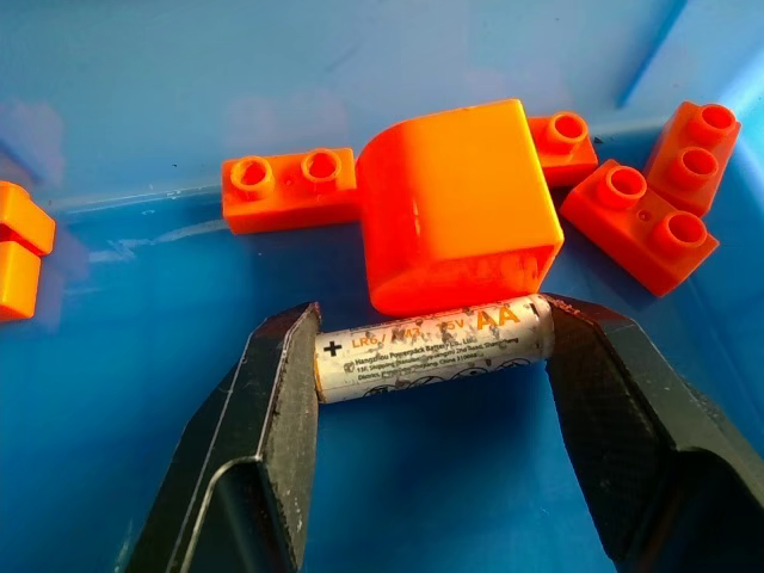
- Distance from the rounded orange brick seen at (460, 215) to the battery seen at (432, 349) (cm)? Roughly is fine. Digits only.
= 3
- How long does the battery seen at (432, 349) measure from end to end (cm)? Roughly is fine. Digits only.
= 5
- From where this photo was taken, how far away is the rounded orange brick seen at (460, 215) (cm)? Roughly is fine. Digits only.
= 8
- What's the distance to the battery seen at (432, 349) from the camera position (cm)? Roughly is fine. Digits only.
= 9
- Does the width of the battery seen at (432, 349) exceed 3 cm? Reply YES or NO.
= NO.
